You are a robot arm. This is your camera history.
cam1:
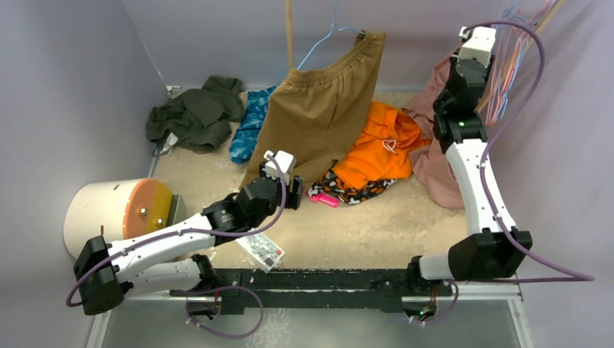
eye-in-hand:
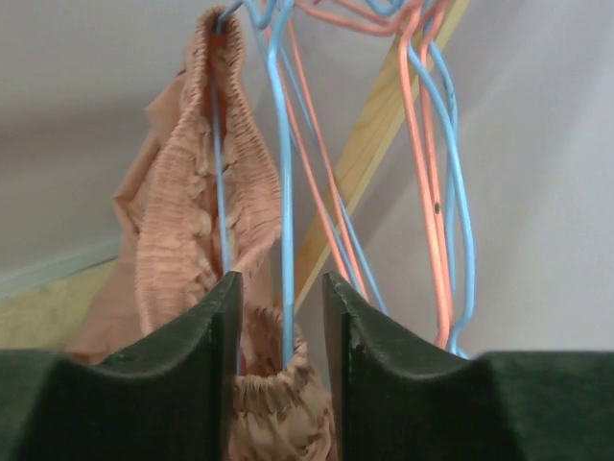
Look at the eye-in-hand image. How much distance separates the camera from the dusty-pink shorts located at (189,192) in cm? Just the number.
19.7
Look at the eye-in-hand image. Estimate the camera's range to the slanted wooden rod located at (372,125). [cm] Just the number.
26.2
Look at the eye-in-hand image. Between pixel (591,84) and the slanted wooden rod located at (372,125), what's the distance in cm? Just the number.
13.1
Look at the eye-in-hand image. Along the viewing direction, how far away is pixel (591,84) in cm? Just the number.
25.5
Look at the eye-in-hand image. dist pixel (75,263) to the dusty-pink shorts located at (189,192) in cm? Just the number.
46.8
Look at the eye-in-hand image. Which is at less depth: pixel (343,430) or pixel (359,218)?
pixel (343,430)
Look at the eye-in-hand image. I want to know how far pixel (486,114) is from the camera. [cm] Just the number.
30.6
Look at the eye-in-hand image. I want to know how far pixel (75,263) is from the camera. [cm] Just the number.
57.1
